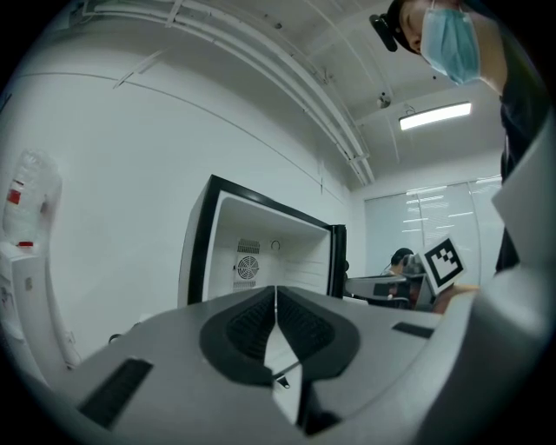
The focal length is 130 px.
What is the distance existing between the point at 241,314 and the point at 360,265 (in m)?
2.875

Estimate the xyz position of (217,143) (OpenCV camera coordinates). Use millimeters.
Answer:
(-450, -593, 867)

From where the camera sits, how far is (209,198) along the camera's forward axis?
0.193 meters

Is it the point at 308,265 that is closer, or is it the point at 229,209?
the point at 229,209

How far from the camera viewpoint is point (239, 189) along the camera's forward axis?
23.0 centimetres

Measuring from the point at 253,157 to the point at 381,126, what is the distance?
262.7 centimetres

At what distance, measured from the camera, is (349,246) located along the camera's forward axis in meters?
2.357

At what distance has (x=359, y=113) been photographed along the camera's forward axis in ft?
5.463

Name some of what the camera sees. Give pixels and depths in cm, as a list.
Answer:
- fridge (261, 252): 48.8 cm

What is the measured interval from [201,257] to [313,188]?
5.517 feet

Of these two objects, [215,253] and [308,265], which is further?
[308,265]

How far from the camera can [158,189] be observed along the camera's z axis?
0.601 meters

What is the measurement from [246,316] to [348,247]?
2.685 m

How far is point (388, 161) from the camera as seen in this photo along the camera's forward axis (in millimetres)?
2168

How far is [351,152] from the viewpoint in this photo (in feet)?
5.974

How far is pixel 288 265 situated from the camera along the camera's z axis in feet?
1.717

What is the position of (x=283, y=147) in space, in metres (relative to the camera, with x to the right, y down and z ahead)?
(0.078, -0.835, 1.359)

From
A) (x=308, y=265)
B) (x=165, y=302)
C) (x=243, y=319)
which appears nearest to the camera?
(x=243, y=319)
